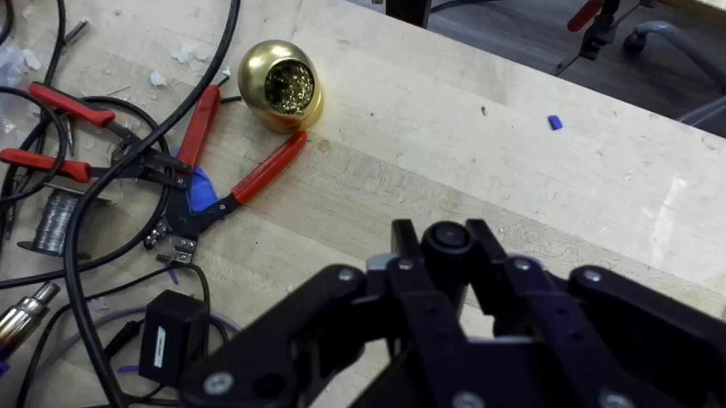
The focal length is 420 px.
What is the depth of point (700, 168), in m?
0.376
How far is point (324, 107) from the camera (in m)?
0.393
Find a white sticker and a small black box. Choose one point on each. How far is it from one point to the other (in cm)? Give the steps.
White sticker: at (160, 347), depth ≈ 32.8 cm
Small black box: at (176, 323), depth ≈ 32.2 cm
Offset across the image ≈ 2.6 cm
Depth offset = 32.8 − 32.2 = 0.6 cm
Distance = √(offset across the image² + depth offset²) = √(2.6² + 0.6²) = 2.7 cm
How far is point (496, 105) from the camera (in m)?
0.389
